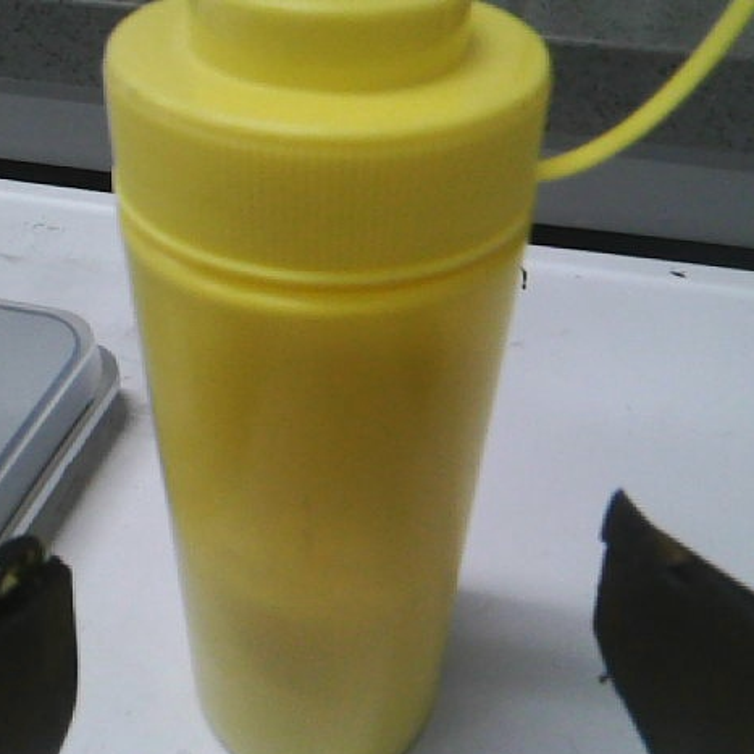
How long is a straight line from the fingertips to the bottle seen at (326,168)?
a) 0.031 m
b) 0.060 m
b
